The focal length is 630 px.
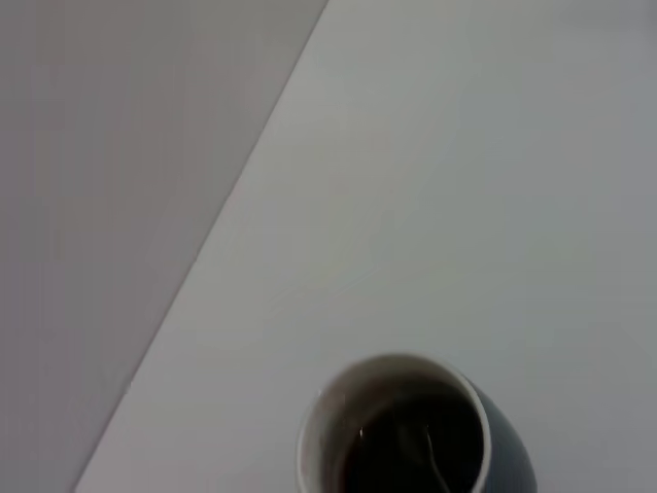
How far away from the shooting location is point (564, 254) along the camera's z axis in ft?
1.225

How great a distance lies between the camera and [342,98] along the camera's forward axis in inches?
21.30

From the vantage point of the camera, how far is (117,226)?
42.0cm

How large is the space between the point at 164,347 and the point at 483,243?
0.775ft

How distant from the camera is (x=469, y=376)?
1.163 ft

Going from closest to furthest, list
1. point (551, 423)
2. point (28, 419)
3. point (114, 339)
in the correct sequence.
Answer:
1. point (551, 423)
2. point (28, 419)
3. point (114, 339)

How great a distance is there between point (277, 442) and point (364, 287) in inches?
4.42

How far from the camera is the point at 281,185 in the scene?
50.7 centimetres

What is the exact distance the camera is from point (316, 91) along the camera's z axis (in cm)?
56.2

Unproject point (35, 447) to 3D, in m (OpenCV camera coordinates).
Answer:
(-0.178, 0.122, 0.383)

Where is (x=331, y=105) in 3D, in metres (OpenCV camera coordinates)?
(0.002, -0.122, 0.542)

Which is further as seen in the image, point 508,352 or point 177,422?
point 177,422

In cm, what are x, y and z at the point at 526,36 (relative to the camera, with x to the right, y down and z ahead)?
(15.4, -16.3, 49.4)

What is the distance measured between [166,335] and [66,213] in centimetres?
12.2

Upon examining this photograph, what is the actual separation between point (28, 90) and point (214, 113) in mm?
166

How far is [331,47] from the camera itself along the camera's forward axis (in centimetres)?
59.2

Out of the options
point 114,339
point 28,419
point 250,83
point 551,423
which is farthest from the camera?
point 250,83

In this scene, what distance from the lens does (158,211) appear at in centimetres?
45.2

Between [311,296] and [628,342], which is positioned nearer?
[628,342]

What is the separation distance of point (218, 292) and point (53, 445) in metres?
0.146

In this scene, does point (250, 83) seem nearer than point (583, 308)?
No

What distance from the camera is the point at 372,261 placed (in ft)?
1.399

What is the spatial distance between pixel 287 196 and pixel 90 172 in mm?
156
